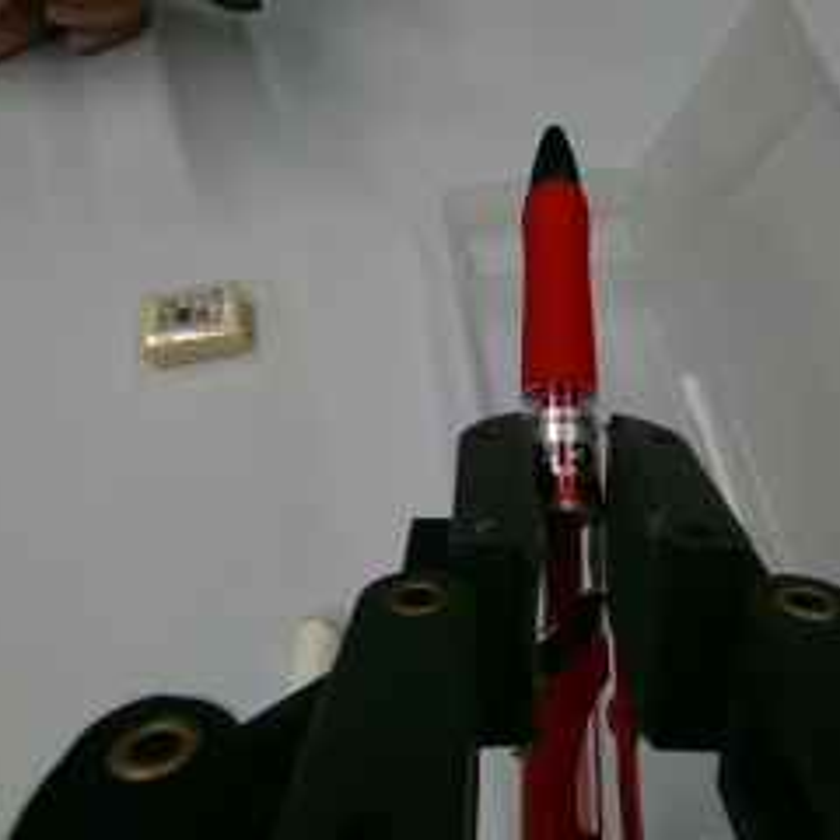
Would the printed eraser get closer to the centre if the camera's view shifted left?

Yes

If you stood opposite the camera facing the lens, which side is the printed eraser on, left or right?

Right

